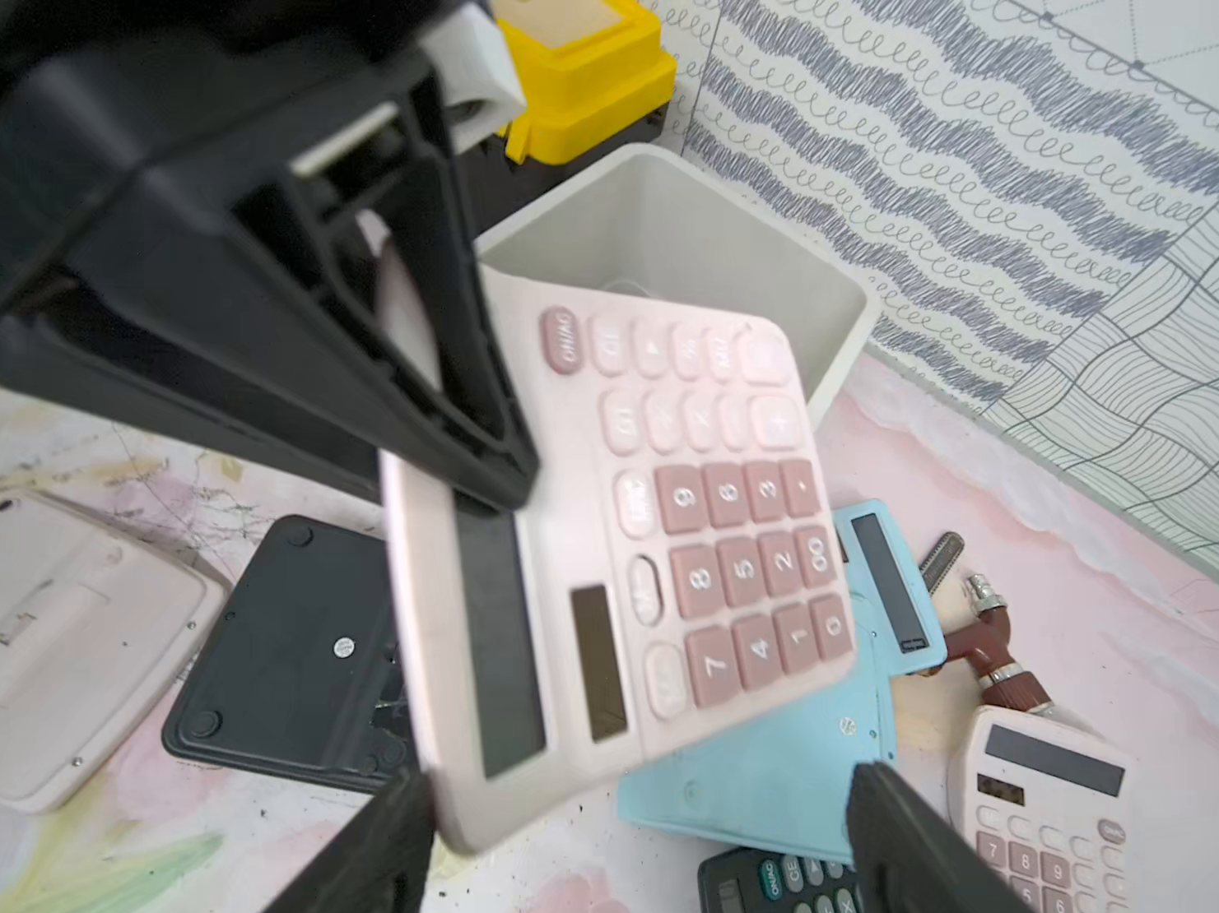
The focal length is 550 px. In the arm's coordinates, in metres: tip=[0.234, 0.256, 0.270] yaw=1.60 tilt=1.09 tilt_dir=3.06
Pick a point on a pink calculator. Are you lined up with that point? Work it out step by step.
Pink calculator: at (625, 548)
Spot straight below the gripper: (534, 866)
Gap right in the picture ≈ 0.000 m
Gap up in the picture ≈ 0.054 m
Picture right, in the arm's axes = (cos(yaw), sin(yaw)) = (cos(1.60), sin(1.60)) = (-0.029, 1.000)
Picture up, in the arm's axes = (-sin(yaw), cos(yaw)) = (-1.000, -0.029)
Move = gap right × picture right + gap up × picture up = 0.000 × (-0.029, 1.000) + 0.054 × (-1.000, -0.029) = (-0.054, -0.002) m
Goal = tip + move = (0.234, 0.256) + (-0.054, -0.002) = (0.180, 0.254) m
Length of the move = √((-0.054)² + (-0.002)²) = 0.054 m
Lined up (within 0.02 m)? 0.054 ≥ 0.02, so no
